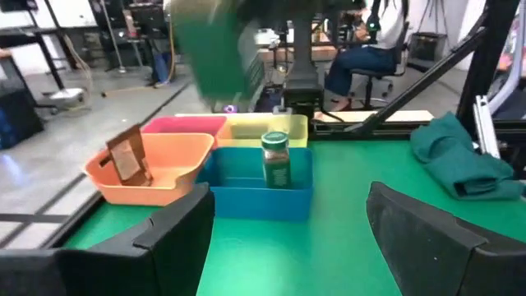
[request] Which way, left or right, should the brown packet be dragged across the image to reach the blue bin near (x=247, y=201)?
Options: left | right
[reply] right
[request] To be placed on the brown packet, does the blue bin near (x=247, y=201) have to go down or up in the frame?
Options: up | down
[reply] up
